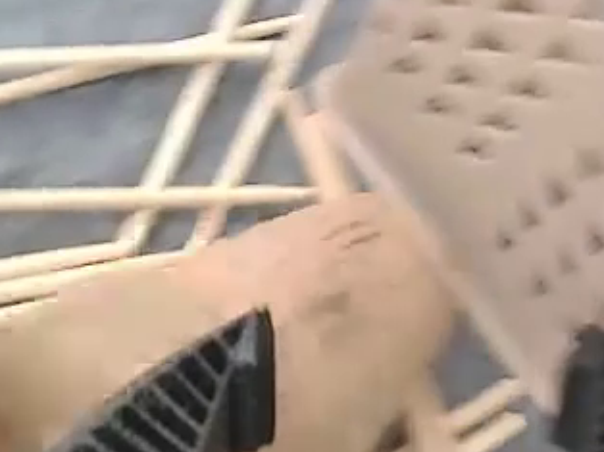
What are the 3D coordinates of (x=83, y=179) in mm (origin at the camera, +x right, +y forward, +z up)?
(-62, 250, 13)

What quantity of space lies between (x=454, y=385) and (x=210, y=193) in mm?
91

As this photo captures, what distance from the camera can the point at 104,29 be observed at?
269 millimetres

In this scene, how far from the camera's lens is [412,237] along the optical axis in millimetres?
256

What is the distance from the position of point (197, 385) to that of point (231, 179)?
0.148m

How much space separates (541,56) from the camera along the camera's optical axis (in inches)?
7.47

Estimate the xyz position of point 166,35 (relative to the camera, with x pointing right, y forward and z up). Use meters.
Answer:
(-0.043, 0.274, 0.060)

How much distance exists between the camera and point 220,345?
4.73 inches

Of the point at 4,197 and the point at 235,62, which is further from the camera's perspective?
the point at 235,62

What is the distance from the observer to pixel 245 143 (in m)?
0.267

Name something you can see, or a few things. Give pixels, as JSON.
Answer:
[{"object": "cup", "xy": [89, 354]}]

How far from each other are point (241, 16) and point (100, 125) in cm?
6.2

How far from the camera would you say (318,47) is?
0.947 ft

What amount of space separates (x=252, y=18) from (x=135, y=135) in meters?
0.060

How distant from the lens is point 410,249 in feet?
0.823

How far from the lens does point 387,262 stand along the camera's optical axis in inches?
9.14

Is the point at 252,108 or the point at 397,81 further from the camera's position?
the point at 252,108
